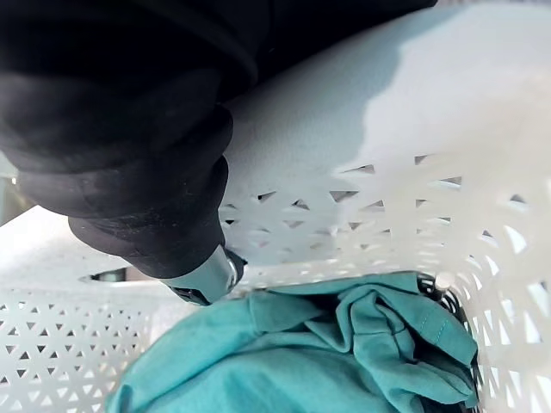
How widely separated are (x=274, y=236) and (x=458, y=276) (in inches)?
4.52

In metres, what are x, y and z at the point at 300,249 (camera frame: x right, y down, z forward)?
(0.016, 0.016, 0.125)

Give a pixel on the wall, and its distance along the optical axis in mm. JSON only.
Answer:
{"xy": [387, 111], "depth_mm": 62}

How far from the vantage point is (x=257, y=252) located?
0.126m

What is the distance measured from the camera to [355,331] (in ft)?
0.509

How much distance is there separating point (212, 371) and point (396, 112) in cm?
18.5

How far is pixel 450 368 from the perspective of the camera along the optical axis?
0.146m

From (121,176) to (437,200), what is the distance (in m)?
0.097

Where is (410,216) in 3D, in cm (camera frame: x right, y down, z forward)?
(5.5, 0.0, 10.0)

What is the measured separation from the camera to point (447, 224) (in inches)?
4.20

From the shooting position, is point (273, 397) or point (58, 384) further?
point (58, 384)

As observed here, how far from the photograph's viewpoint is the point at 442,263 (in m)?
0.146

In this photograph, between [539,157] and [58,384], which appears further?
[58,384]

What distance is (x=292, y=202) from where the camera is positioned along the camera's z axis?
88 millimetres

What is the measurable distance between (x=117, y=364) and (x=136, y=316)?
0.041 meters

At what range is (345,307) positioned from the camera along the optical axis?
162 millimetres

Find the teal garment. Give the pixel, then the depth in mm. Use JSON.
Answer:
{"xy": [301, 353], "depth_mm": 165}

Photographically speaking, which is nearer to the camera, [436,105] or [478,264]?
[436,105]

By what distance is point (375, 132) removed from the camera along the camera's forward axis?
0.066 metres
